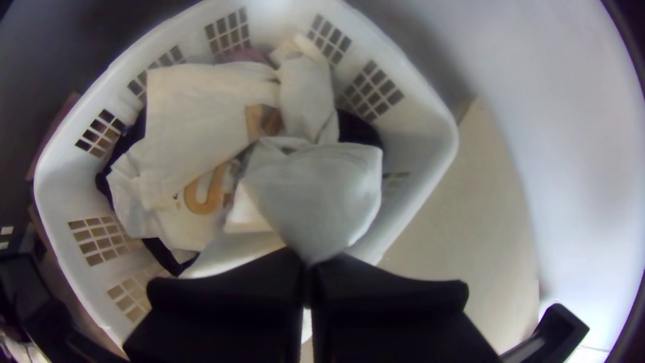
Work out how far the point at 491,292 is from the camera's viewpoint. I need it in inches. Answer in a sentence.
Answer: I'd estimate 12.5 inches.
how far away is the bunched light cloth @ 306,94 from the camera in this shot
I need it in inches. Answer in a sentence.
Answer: It's roughly 12.9 inches from the lens.
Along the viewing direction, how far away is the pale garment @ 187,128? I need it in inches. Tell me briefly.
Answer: Approximately 11.0 inches.
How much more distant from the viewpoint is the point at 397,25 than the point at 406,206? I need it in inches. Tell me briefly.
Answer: Just about 8.3 inches.
